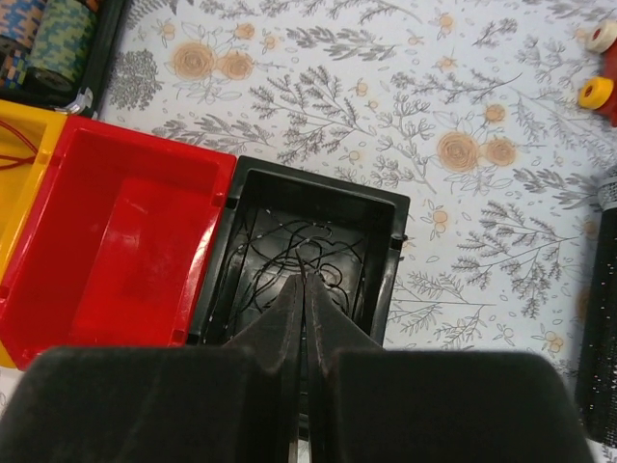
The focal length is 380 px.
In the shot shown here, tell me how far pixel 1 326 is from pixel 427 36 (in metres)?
0.42

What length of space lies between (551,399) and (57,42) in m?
0.39

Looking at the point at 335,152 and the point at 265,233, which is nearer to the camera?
the point at 265,233

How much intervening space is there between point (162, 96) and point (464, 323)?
336 millimetres

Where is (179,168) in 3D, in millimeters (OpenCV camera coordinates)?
(-95, -50, 279)

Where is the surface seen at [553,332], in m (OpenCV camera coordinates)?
(0.209, 0.083, 0.320)

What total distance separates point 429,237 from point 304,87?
0.592 ft

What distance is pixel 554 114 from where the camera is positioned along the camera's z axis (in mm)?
361

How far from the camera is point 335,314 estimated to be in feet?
0.33

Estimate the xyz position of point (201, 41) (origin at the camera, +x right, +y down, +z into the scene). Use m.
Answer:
(-0.103, -0.186, 0.360)

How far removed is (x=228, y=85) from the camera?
352mm

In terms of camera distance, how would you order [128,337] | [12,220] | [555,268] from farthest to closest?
[555,268] → [128,337] → [12,220]

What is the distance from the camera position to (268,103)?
0.35m

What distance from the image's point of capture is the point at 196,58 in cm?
35.7

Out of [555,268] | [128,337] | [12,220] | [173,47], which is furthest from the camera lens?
[173,47]

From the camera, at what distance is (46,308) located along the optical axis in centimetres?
26.6

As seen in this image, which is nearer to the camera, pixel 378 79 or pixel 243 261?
pixel 243 261

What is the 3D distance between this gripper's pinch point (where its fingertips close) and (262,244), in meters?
0.18

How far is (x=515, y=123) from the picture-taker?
1.171ft

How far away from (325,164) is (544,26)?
0.889 ft

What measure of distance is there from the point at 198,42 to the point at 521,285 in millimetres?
371

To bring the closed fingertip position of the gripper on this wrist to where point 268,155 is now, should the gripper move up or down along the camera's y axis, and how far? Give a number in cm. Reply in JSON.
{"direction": "up", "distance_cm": 9.1}

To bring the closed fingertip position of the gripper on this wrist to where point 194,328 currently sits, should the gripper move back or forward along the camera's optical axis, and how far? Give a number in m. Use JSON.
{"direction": "forward", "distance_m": 0.083}

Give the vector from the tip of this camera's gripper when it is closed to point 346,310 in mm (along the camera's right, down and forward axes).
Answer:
(33, 42, 164)

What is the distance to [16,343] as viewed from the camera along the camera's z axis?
248 mm

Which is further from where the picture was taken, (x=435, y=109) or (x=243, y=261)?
(x=435, y=109)

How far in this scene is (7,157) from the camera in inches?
12.22
